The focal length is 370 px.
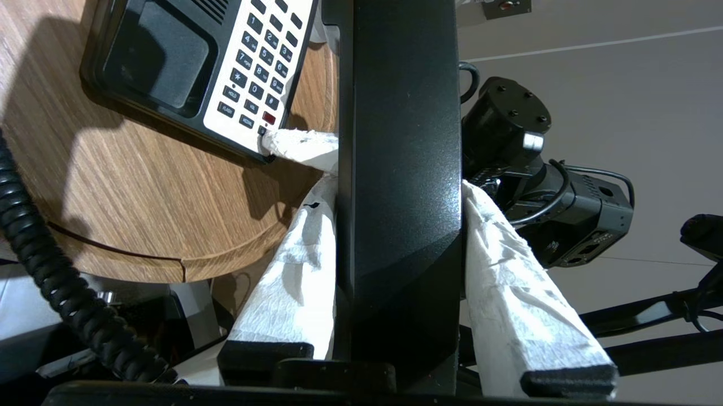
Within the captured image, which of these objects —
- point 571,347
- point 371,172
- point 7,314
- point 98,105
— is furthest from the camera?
point 7,314

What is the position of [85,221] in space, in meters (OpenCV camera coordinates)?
(-0.173, 0.007, 0.225)

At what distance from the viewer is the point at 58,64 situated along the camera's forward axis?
20.9 centimetres

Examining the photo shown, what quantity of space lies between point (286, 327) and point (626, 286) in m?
0.95

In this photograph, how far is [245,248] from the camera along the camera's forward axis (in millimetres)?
351

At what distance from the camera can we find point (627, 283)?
2.627 ft

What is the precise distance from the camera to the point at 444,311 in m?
0.09

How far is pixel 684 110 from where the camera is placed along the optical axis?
79.3 cm

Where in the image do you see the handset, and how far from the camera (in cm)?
[400,113], 9.5 cm

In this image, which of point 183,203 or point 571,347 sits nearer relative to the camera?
point 571,347

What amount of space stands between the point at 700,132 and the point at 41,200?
1.07 meters

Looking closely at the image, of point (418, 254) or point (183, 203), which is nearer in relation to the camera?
point (418, 254)

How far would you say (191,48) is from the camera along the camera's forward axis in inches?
9.81

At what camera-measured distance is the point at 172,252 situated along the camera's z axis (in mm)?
281

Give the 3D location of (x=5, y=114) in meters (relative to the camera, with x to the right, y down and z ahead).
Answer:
(-0.188, -0.050, 0.190)

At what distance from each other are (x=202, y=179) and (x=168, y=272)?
0.08 m

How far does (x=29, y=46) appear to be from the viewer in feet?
0.65

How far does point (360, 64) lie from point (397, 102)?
0.01 metres
